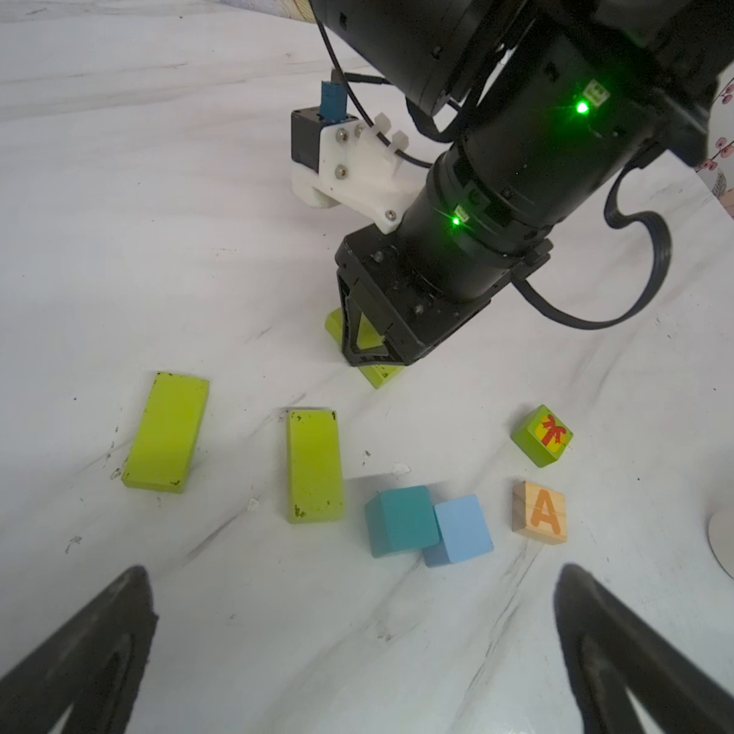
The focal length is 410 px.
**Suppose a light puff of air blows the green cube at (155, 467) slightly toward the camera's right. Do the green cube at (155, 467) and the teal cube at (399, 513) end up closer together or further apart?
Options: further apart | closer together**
closer together

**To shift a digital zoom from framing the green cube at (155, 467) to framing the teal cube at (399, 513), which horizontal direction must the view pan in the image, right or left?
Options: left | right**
right

